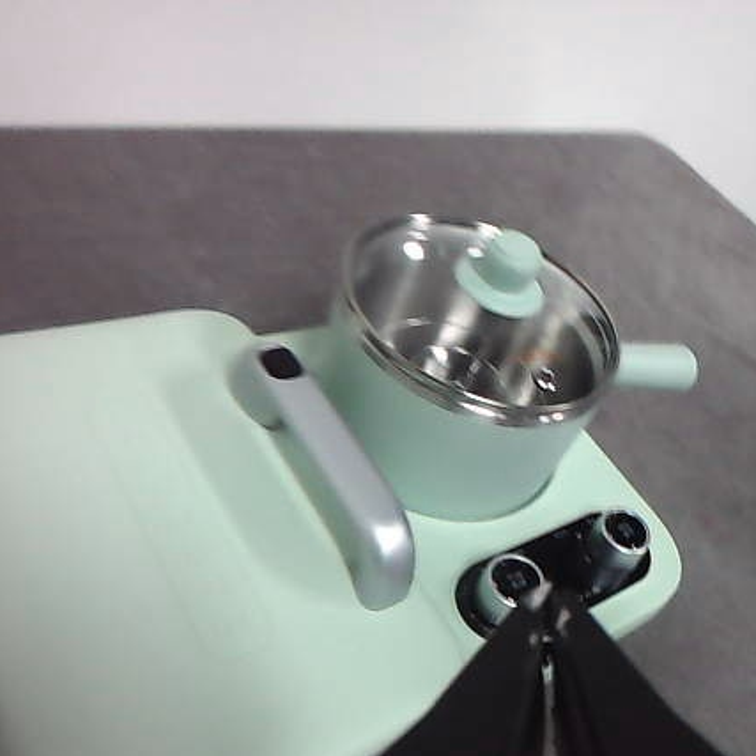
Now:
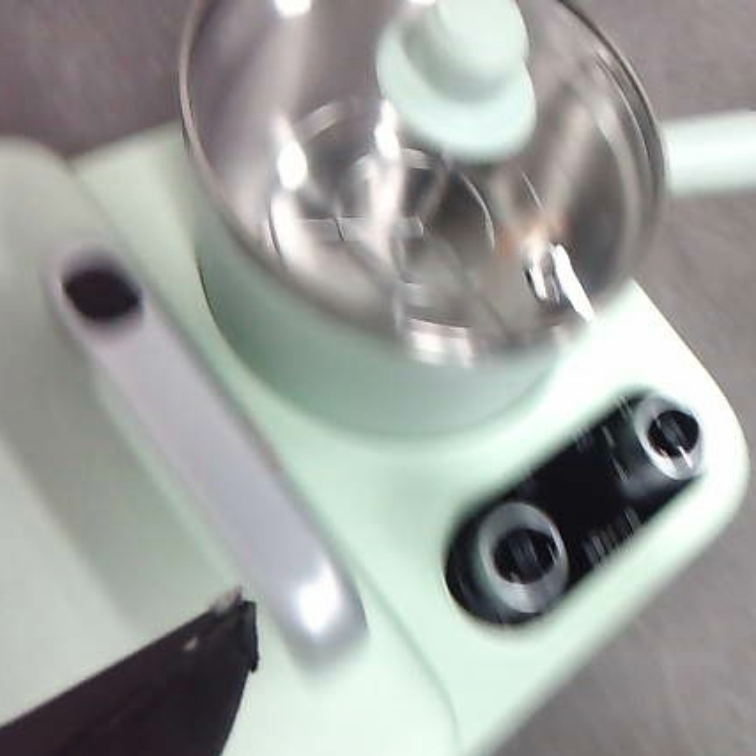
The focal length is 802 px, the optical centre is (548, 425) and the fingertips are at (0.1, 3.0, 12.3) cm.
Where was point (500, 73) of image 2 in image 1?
[527, 274]
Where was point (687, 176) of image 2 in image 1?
[634, 372]
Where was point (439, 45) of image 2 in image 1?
[495, 256]
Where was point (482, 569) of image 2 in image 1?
[484, 587]
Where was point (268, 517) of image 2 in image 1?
[366, 484]
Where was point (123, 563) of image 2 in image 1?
[259, 531]
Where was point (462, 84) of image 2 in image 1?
[506, 279]
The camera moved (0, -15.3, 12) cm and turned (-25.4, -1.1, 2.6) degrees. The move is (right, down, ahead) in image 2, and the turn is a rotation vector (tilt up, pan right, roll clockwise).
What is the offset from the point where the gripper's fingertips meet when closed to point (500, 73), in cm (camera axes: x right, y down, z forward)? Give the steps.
Match in image 1: (527, 274)
Lens distortion: small
With the camera's turn undone = (527, 274) rotated by (25.4, 1.1, -2.6) degrees = (522, -158)
Shift in y = -158 − 73 = -231 px
Pixels from centre = -158 − 425 = -583 px
Depth = (focal length × move down − pixels from centre × move ahead) ÷ shift = (802 × (-15.3) − (-583) × 12) ÷ (-231) = (-12270.6 − (-6996)) ÷ (-231) = -5274.6 ÷ (-231) = 22.8 cm
Right of the camera = (x − centre x) × depth ÷ focal length = (500 − 548) × 22.8 ÷ 802 = -1.4 cm
Down from the camera = (y − centre y) × depth ÷ focal length = (73 − 425) × 22.8 ÷ 802 = -10.0 cm
From the fingertips = (right, down, depth) − fingertips = (-1.4, -10.0, 22.8) − (0.1, 3.0, 12.3) = (-1.5, -13.0, 10.5) cm
Between the fingers? no
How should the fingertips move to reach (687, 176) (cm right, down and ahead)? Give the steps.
Match in image 1: (634, 372)
Lens distortion: small
With the camera's turn undone = (634, 372) rotated by (25.4, 1.1, -2.6) degrees = (652, -29)
Shift in y = -29 − 176 = -205 px
Pixels from centre = -29 − 425 = -454 px
Depth = (focal length × move down − pixels from centre × move ahead) ÷ shift = (802 × (-15.3) − (-454) × 12) ÷ (-205) = (-12270.6 − (-5448)) ÷ (-205) = -6822.6 ÷ (-205) = 33.3 cm
Right of the camera = (x − centre x) × depth ÷ focal length = (687 − 548) × 33.3 ÷ 802 = 5.8 cm
Down from the camera = (y − centre y) × depth ÷ focal length = (176 − 425) × 33.3 ÷ 802 = -10.3 cm
From the fingertips = (right, down, depth) − fingertips = (5.8, -10.3, 33.3) − (0.1, 3.0, 12.3) = (5.7, -13.3, 21.0) cm
Between the fingers? no
